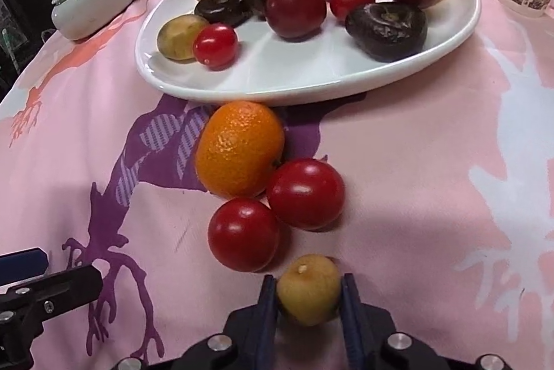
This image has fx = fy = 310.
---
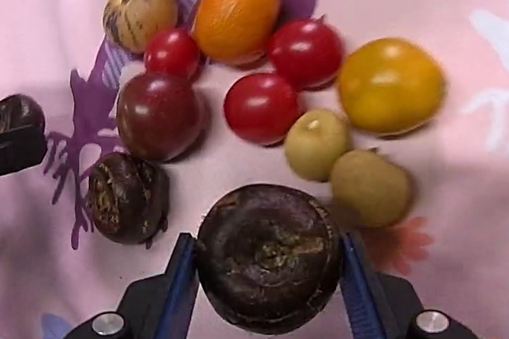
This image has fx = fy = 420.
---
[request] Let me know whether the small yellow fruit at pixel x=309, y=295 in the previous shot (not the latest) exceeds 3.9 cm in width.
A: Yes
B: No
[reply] B
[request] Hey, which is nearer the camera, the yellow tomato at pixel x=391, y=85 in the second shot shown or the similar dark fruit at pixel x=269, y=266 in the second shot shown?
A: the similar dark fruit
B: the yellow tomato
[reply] A
